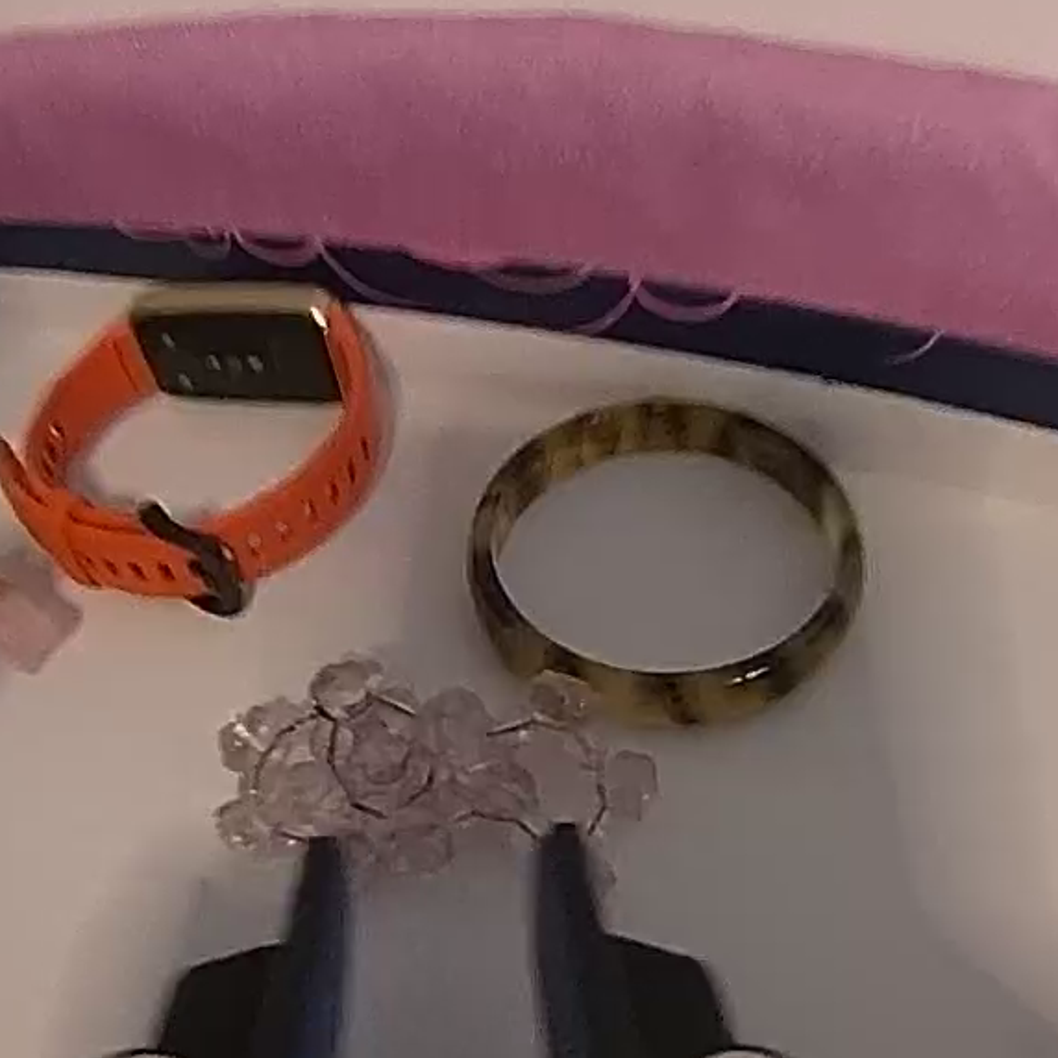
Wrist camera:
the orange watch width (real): 67 millimeters.
